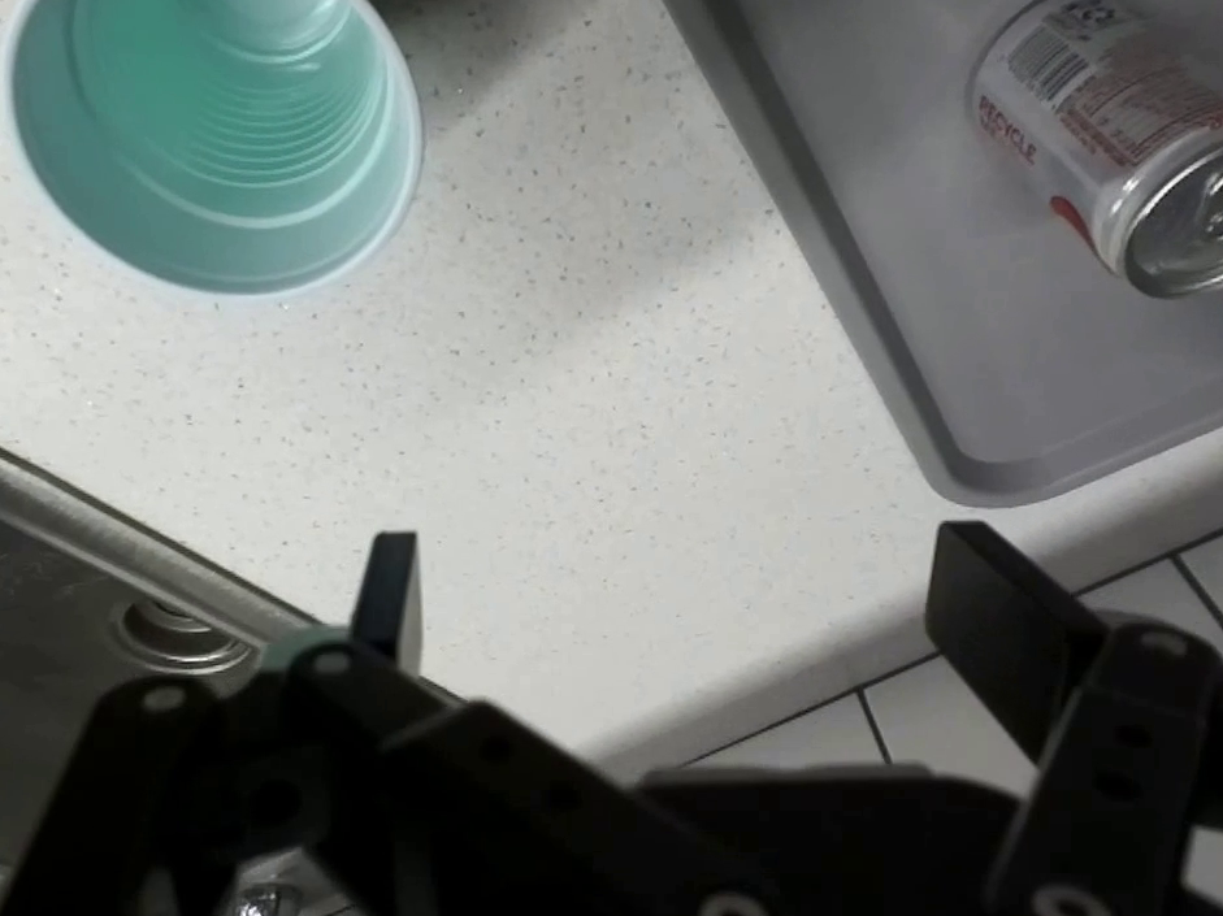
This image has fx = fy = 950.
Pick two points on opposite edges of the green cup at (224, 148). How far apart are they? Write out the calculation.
True size ≈ 9.0 cm
Opposite edges: (20, 148), (420, 148)
Size in pixels = 420 - 20 = 400 px
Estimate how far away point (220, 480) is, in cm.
45.9
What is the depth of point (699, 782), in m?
0.09
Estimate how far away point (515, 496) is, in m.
0.48
